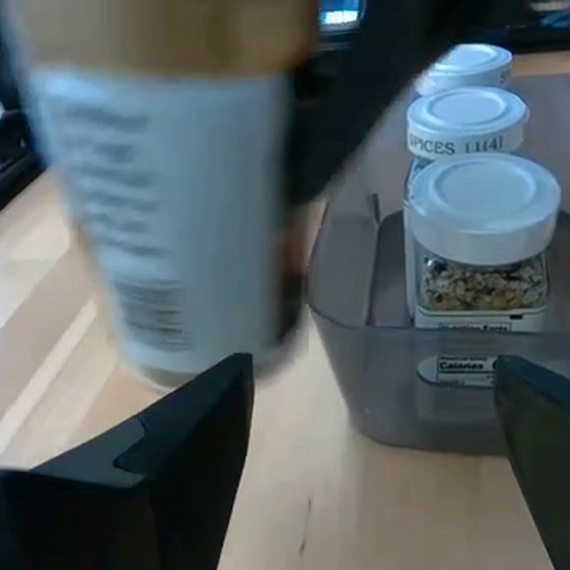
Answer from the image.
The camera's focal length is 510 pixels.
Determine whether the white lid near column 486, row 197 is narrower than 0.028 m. no
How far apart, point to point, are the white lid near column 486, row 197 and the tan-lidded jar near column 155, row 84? approximately 0.105 m
